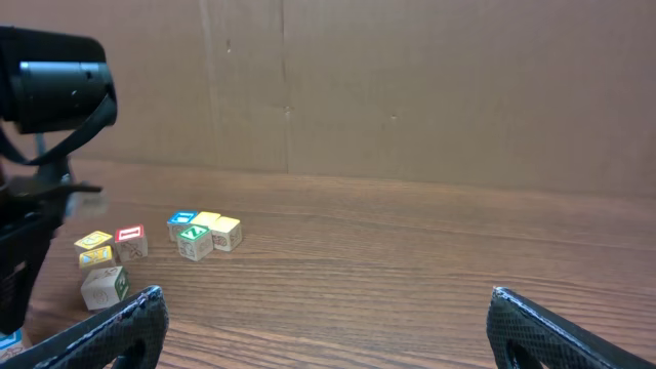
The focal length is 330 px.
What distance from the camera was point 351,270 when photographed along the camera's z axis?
1.283 feet

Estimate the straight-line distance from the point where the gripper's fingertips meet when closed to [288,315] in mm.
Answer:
257

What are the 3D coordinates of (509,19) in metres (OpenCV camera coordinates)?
(0.270, -0.239, 0.482)

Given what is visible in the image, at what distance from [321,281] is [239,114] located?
0.374 m

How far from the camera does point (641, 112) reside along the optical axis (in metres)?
0.499

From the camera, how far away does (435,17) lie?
1.639ft

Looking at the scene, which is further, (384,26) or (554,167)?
(554,167)

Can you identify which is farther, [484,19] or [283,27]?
[283,27]

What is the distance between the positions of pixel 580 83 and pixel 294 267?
502mm

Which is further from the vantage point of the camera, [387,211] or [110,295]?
[387,211]

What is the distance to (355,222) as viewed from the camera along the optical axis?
19.11 inches

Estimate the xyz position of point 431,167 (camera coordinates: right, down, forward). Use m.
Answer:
(0.190, -0.028, 0.596)

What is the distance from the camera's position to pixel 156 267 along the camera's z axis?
1.295 ft

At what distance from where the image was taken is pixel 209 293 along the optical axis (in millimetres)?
356

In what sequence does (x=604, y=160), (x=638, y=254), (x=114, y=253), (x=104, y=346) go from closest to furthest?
(x=104, y=346) < (x=114, y=253) < (x=638, y=254) < (x=604, y=160)

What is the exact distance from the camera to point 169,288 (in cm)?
36.3

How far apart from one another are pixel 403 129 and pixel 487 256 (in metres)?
0.255

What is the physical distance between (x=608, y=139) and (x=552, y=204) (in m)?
0.132

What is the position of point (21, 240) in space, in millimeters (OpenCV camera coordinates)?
(-205, 39, 222)

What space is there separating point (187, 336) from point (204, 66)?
46.2 cm

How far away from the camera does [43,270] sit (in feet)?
1.274

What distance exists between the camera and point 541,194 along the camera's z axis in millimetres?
568

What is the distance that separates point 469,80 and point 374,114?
0.521 feet

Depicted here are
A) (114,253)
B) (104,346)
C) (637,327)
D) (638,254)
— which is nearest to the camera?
(104,346)

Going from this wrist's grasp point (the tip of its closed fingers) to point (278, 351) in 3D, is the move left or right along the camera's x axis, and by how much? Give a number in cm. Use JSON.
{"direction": "left", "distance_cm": 4.1}

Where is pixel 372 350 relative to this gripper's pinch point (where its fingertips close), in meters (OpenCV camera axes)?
(0.042, 0.114, 0.199)

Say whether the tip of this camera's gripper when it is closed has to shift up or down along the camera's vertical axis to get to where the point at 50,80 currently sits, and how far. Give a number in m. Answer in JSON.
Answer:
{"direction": "up", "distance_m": 0.102}
